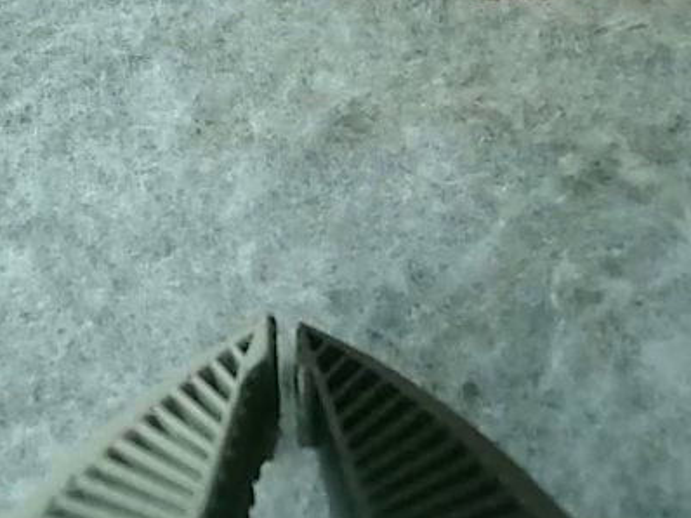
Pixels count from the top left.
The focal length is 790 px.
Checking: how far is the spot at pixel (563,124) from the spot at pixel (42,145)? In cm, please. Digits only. 11.5
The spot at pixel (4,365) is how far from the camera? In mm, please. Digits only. 162
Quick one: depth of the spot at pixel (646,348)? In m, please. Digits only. 0.150
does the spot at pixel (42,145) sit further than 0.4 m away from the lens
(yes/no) no
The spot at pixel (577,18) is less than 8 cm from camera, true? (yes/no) no
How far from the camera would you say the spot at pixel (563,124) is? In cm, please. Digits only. 16.5
